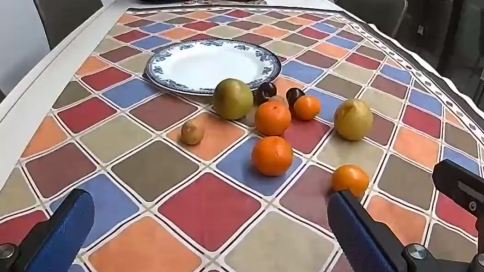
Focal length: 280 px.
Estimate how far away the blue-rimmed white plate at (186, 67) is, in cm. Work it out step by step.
True size ≈ 22.0 cm
Edge pixels: (145, 72), (279, 61)
Size in pixels = √((279 − 145)² + (72 − 61)²) = 134 px
Distance = focal length × true size ÷ size in pixels = 280 × 22.0 ÷ 134 = 46.0 cm
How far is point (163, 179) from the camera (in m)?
0.27
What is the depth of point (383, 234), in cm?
7.2
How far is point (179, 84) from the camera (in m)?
0.41
